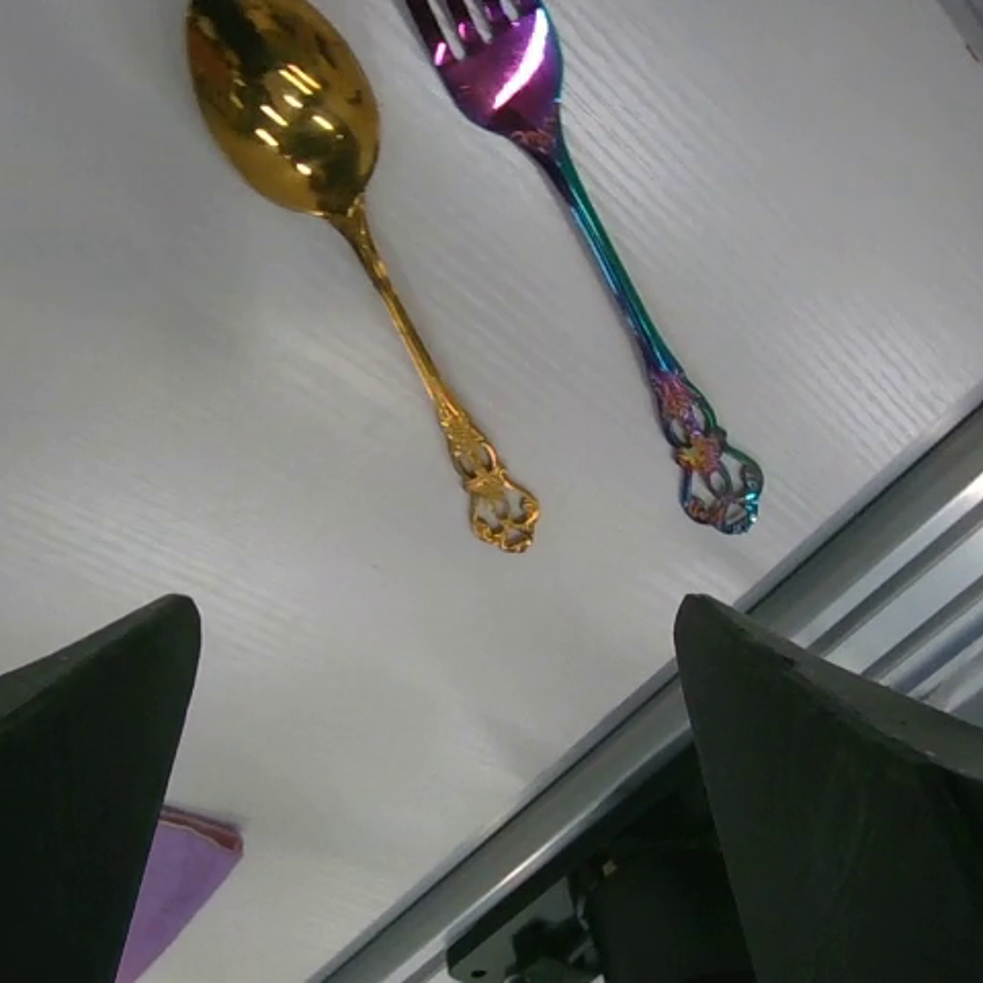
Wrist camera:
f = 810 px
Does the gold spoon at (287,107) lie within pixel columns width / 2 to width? No
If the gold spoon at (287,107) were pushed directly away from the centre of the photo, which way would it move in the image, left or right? Left
